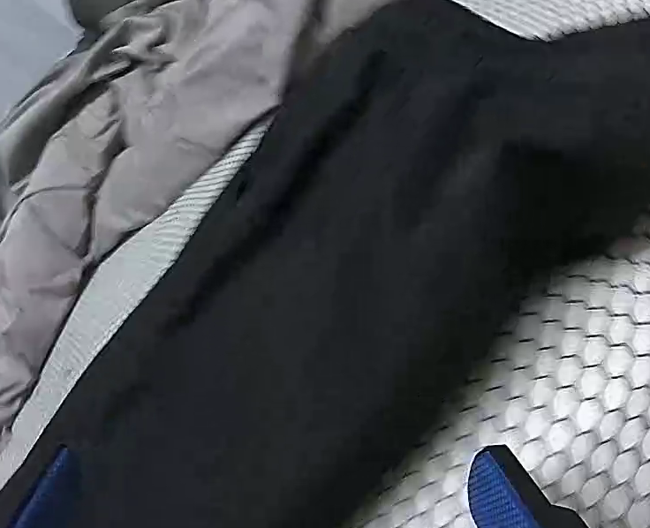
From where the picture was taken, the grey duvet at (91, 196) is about 63.4 cm away.
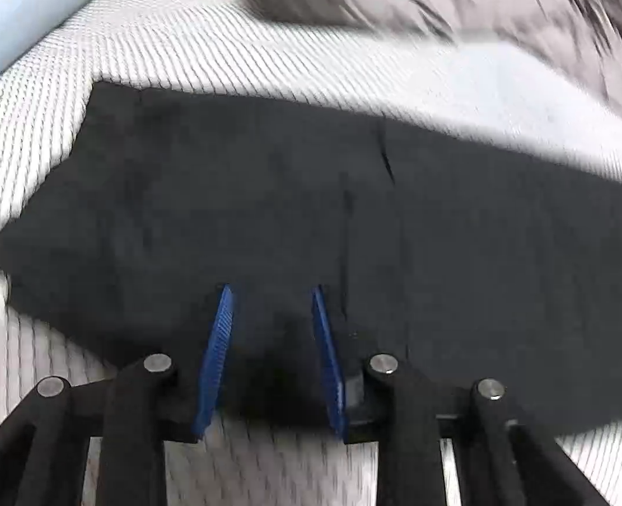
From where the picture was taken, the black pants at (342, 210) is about 23.7 cm away.
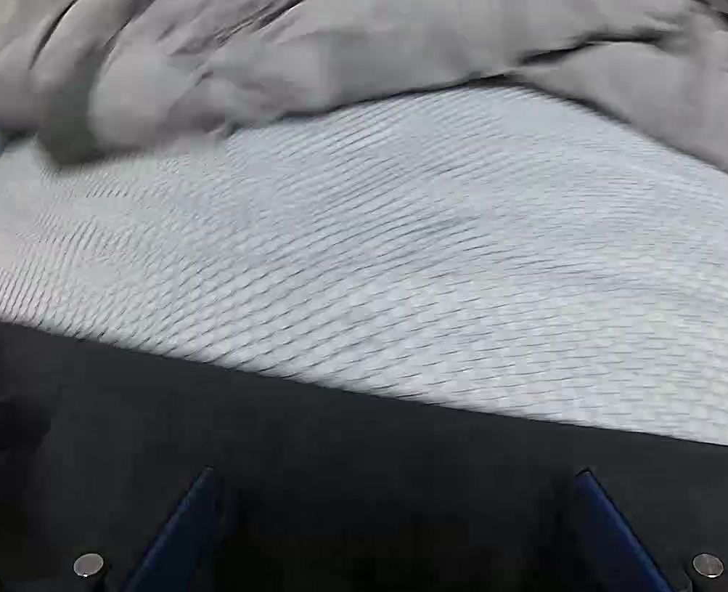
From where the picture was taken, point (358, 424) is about 13.0 cm away.
